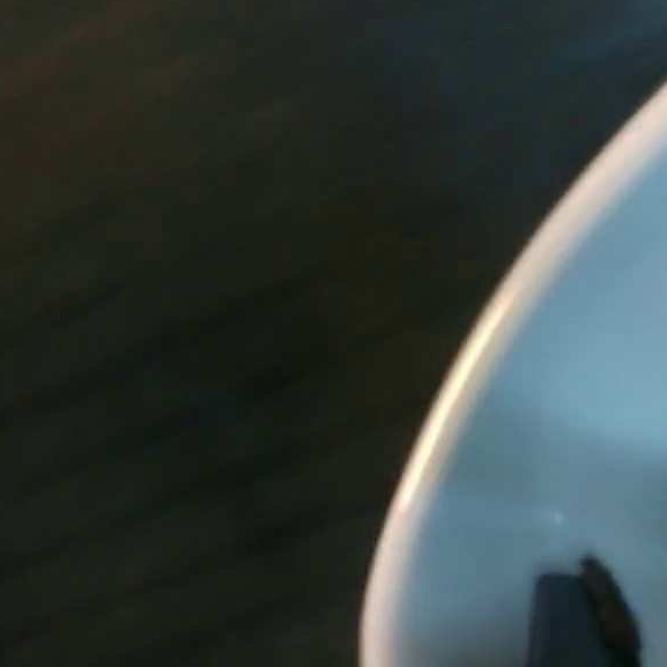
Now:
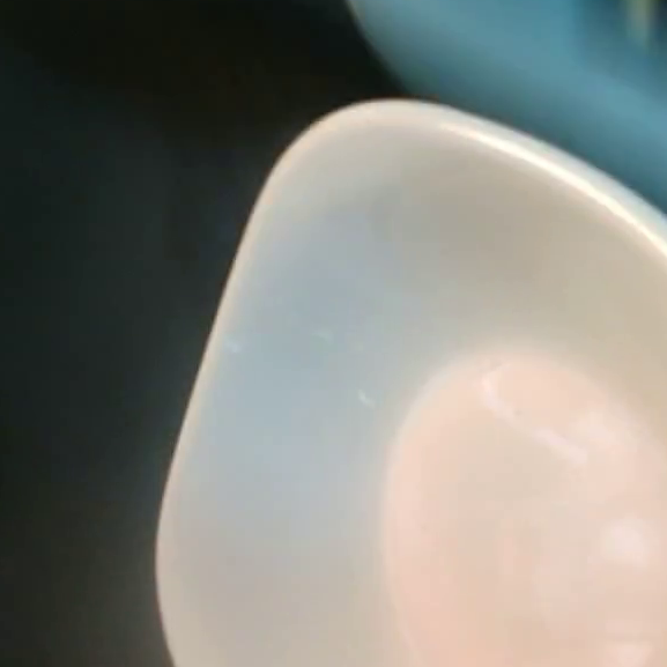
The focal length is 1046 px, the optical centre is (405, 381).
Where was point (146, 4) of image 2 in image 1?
out of view
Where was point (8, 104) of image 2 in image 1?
out of view
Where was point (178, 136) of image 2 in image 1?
out of view
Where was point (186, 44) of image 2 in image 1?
out of view
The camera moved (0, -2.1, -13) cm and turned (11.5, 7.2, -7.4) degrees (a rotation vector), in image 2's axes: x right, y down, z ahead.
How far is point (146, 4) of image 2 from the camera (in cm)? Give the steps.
Same point in image 1: out of view, so can't triangulate
Depth by eye ≈ 29.8 cm
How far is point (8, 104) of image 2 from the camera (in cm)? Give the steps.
Same point in image 1: out of view, so can't triangulate
Depth by eye ≈ 30.6 cm
